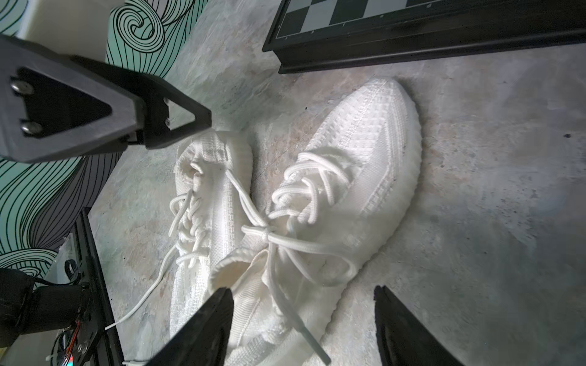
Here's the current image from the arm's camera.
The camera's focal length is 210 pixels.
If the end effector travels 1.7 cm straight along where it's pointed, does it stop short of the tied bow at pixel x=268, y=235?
yep
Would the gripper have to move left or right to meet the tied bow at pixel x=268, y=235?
left
